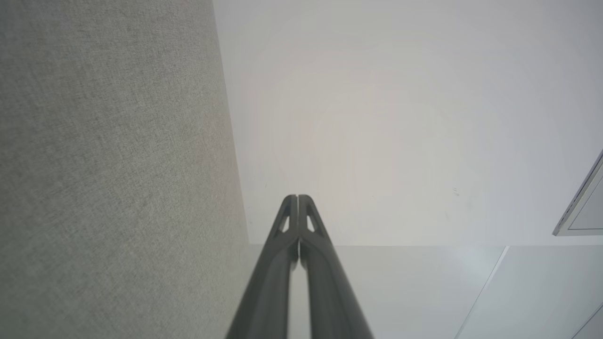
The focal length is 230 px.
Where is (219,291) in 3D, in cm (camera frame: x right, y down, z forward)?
(-11.9, 19.2, 33.0)

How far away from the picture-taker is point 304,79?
58.2cm

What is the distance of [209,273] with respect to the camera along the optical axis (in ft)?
0.967

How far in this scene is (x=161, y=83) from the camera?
208 millimetres

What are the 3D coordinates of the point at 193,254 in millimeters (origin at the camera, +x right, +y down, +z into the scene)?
(-122, 107, 256)

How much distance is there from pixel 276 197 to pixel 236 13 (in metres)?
0.515

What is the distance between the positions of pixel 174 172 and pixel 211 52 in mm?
196

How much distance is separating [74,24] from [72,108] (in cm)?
5.1

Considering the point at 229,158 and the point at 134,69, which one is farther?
the point at 229,158

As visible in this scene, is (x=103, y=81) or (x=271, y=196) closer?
(x=103, y=81)

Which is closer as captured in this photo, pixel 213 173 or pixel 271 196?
pixel 213 173

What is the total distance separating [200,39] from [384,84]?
424mm

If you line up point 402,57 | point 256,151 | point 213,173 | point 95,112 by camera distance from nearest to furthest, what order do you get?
point 95,112, point 213,173, point 402,57, point 256,151

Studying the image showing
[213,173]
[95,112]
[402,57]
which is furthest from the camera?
[402,57]

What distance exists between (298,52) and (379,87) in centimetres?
21.3

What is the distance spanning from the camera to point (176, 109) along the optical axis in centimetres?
23.0

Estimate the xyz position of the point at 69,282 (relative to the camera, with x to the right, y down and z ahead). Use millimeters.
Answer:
(-140, 74, 129)

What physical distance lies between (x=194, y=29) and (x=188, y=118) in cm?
11.5

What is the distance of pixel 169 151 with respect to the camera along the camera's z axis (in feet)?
0.713

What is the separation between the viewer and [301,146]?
654mm

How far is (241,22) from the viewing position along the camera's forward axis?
0.537m

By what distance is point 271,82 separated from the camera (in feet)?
1.947

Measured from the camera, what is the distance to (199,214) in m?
0.269
